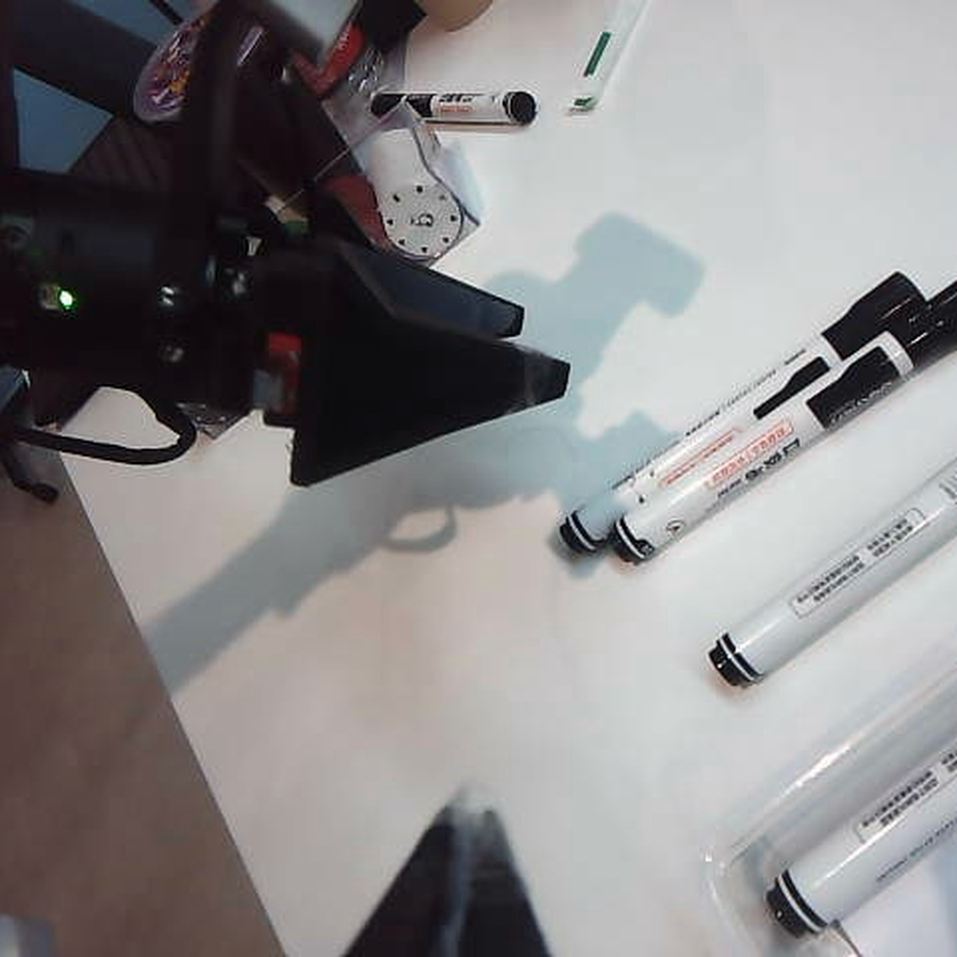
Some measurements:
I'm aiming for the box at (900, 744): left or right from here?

right

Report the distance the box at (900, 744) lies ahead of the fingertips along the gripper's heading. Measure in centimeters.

11cm

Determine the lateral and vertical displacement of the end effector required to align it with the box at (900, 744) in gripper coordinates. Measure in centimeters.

10cm to the right / 11cm down

